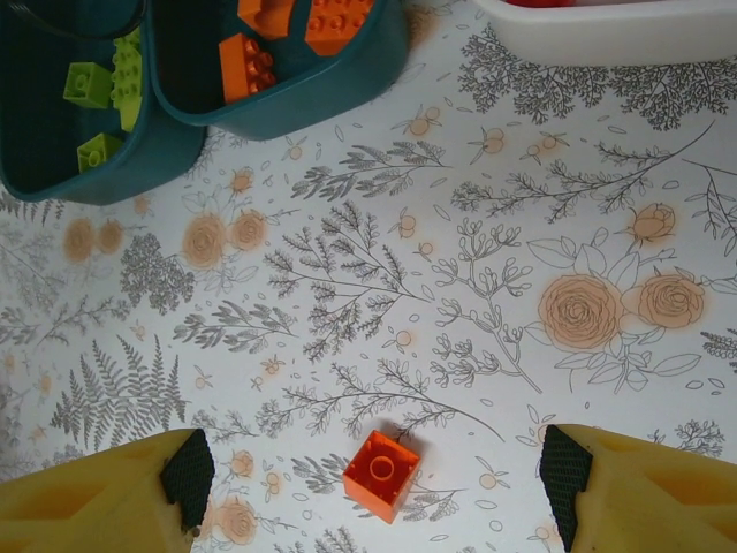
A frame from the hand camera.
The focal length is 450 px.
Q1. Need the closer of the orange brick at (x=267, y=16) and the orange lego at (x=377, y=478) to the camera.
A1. The orange lego.

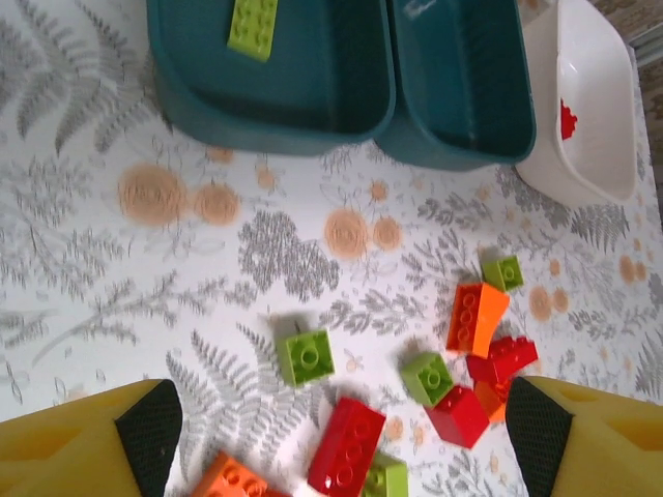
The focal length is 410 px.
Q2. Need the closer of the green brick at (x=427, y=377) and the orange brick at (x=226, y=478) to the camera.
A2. The orange brick.

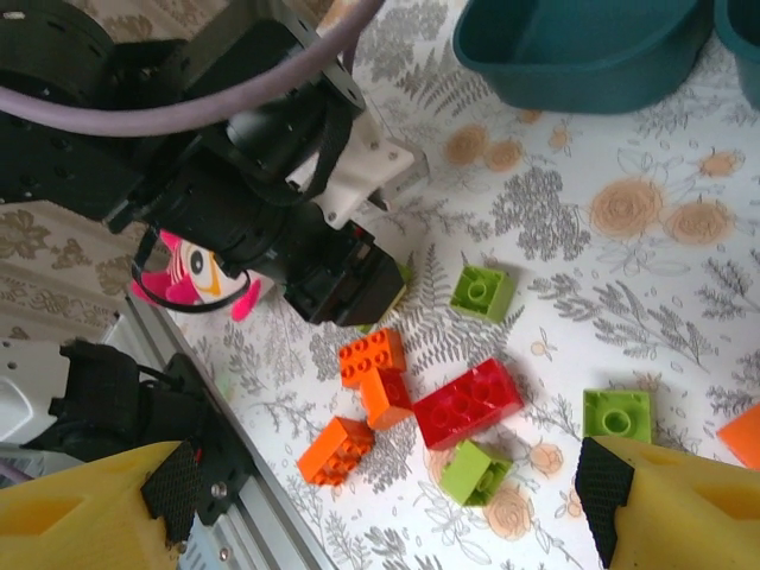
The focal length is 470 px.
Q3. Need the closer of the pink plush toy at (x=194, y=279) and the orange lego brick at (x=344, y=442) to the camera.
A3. The orange lego brick.

